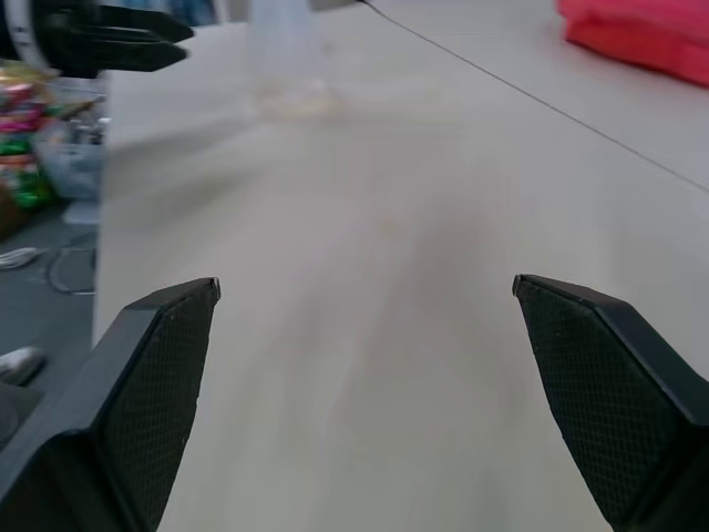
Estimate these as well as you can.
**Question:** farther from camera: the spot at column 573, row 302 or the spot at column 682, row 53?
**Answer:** Of the spot at column 573, row 302 and the spot at column 682, row 53, the one sitting further away is the spot at column 682, row 53.

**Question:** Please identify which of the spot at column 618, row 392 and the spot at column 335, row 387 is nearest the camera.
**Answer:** Measured from the camera, the closer of the spot at column 618, row 392 and the spot at column 335, row 387 is the spot at column 618, row 392.

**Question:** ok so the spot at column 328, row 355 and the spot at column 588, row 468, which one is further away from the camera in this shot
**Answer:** Between the spot at column 328, row 355 and the spot at column 588, row 468, the object deeper in the scene is the spot at column 328, row 355.

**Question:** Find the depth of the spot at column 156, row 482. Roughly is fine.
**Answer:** The z-distance from the camera to the spot at column 156, row 482 is 3 inches.

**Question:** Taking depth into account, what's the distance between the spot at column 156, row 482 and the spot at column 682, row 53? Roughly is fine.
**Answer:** The spot at column 156, row 482 and the spot at column 682, row 53 sit about 22 inches from each other.

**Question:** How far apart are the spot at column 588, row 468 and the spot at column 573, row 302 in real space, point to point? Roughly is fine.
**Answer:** The distance of the spot at column 588, row 468 from the spot at column 573, row 302 is about 1 inch.

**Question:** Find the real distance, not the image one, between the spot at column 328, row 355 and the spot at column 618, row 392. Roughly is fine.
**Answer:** Measured in 3D, the distance from the spot at column 328, row 355 to the spot at column 618, row 392 is 6 inches.

